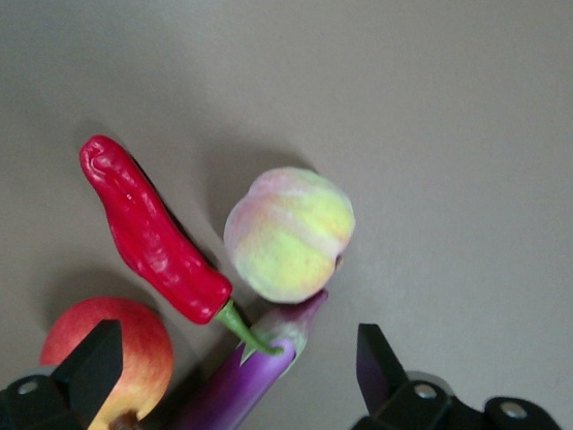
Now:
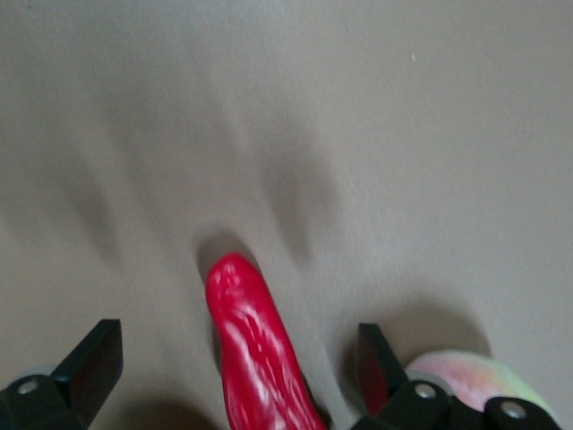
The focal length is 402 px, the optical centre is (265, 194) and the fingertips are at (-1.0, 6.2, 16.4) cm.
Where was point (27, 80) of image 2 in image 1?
out of view
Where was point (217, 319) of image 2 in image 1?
[93, 183]
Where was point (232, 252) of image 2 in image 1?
[97, 134]
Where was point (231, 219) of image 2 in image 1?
[95, 110]
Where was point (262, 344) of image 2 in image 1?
[131, 194]
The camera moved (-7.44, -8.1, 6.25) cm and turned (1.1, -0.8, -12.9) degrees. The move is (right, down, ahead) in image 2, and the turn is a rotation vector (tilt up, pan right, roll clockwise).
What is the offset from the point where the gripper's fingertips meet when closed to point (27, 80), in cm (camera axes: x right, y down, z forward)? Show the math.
In image 1: out of view, so can't triangulate
Estimated depth ~ 17.9 cm
Right of the camera ~ -10.7 cm
Down from the camera ~ -5.2 cm
From the fingertips = (right, down, depth) - fingertips = (-10.7, -5.2, 17.9) - (-1.0, 6.2, 16.4) = (-9.7, -11.4, 1.5) cm
Between the fingers? no
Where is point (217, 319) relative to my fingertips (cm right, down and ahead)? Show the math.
In image 1: (93, 183)
Lens distortion: small
Without the rotation = (93, 183) rotated by (-1.1, 0.8, 12.9) degrees = (106, 153)
Shift in y = 153 - 319 = -166 px
Pixels from centre = 153 - 194 = -41 px
Depth = (focal length * move down - pixels from centre * move ahead) / shift = (402 * (-8.1) - (-41) * 6.25) / (-166) = (-3256.2 - (-256.25)) / (-166) = -2999.95 / (-166) = 18.1 cm
Right of the camera = (x - centre x) * depth / focal length = (217 - 265) * 18.1 / 402 = -2.2 cm
Down from the camera = (y - centre y) * depth / focal length = (319 - 194) * 18.1 / 402 = 5.6 cm
From the fingertips = (right, down, depth) - fingertips = (-2.2, 5.6, 18.1) - (-1.0, 6.2, 16.4) = (-1.2, -0.6, 1.7) cm
Between the fingers? no
